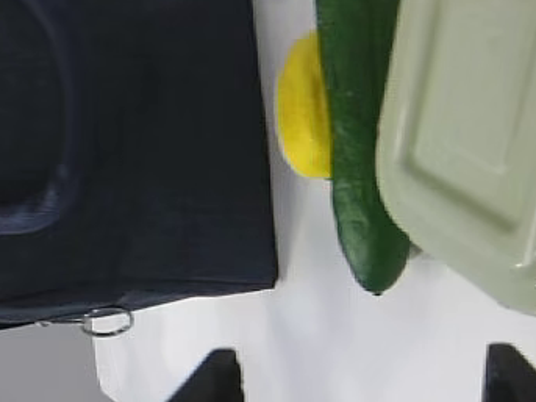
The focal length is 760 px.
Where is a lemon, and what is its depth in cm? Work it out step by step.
Pixel: (302, 99)
Edge pixels: (293, 47), (310, 177)
Apparent span = sqrt((310 - 293)^2 + (177 - 47)^2) = 131 px
Physical span: about 6.0 cm
Depth = focal length * physical span / apparent span = 760 * 6.0 / 131 = 34.8 cm
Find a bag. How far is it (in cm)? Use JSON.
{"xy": [63, 60], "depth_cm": 34.0}
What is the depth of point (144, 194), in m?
0.395
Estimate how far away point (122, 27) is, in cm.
38.8
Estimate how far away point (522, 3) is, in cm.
20.6
